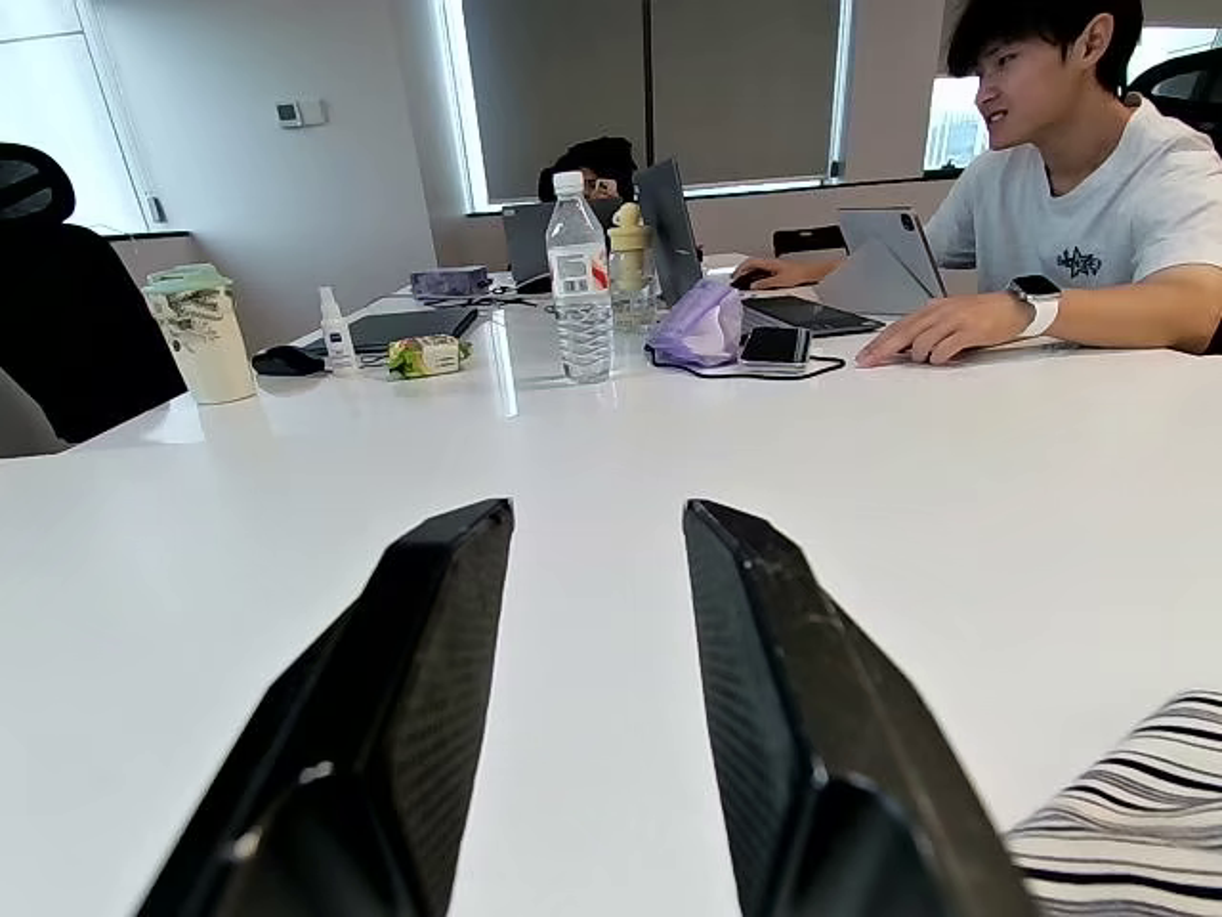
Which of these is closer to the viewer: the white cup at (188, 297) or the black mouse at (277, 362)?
white cup
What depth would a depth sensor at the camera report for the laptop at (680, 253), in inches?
33
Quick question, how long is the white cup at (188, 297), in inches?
6
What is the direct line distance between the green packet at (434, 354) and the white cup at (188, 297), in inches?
10
